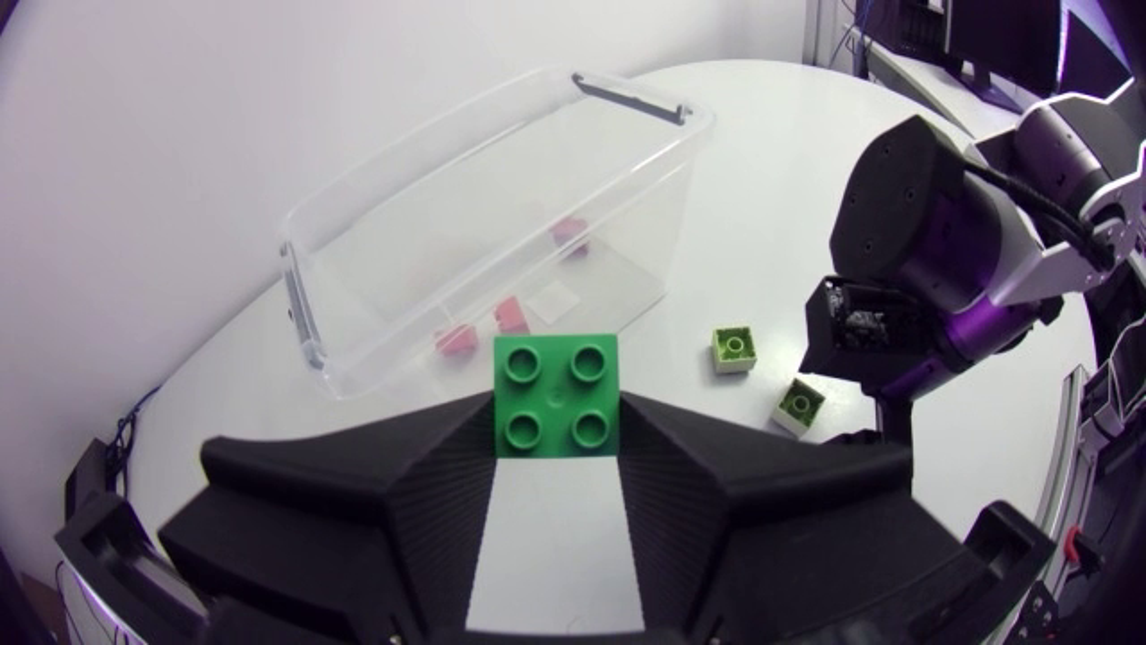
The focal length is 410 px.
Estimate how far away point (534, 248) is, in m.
0.187
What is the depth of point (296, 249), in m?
0.248
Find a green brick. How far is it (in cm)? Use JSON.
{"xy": [559, 389], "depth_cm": 10.1}
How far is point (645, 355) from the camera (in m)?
0.331
